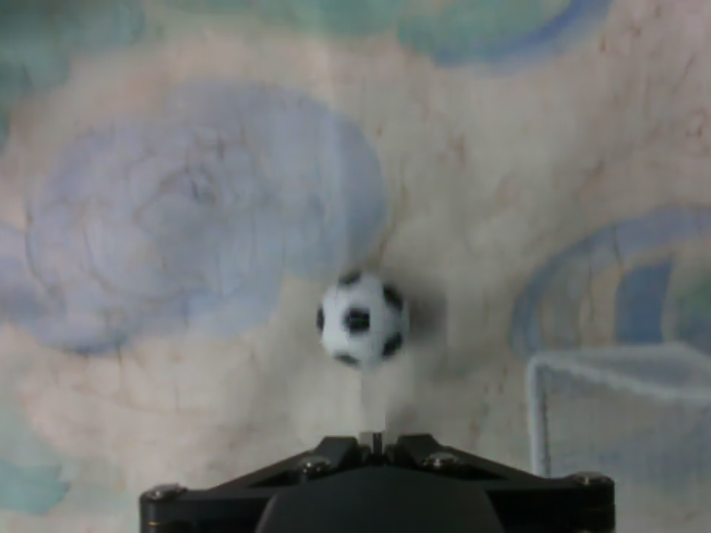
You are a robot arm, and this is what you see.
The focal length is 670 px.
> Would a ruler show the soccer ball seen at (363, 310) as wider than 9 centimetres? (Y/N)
N
